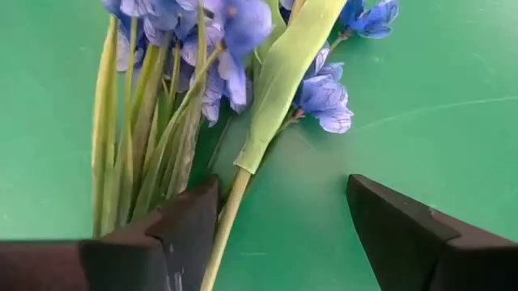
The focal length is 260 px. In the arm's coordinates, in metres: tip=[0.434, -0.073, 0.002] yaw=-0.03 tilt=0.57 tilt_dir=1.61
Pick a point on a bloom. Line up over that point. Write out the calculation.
Bloom: pixel (366, 23)
Going straight down, the gripper lands at: (282, 188)
Gap right in the picture: about 0.038 m
Gap up in the picture: about 0.072 m
Picture right, in the arm's axes = (cos(yaw), sin(yaw)) = (cos(-0.03), sin(-0.03)) = (1.000, -0.030)
Picture up, in the arm's axes = (-sin(yaw), cos(yaw)) = (0.030, 1.000)
Move = gap right * picture right + gap up * picture up = 0.038 * (1.000, -0.030) + 0.072 * (0.030, 1.000) = (0.040, 0.071) m
New position = tip + move = (0.434, -0.073) + (0.040, 0.071) = (0.474, -0.002) m
Length of the move = sqrt(0.040^2 + 0.071^2) = 0.081 m
Lined up before the move (within 0.02 m)? 0.081 >= 0.02, so no
